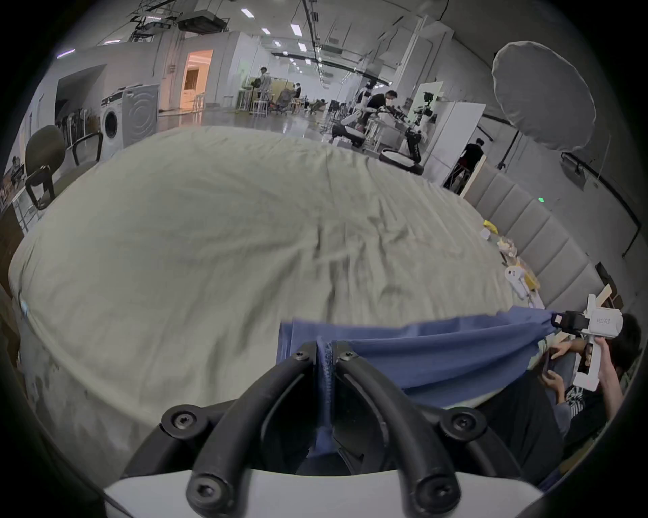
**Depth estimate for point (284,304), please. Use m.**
0.218 m.

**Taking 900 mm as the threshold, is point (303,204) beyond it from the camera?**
Nope.

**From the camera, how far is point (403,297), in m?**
0.278 m.

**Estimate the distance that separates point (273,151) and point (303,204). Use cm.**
35.5 cm.

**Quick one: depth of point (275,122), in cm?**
378.5 cm.

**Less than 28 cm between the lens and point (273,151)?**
Nope.

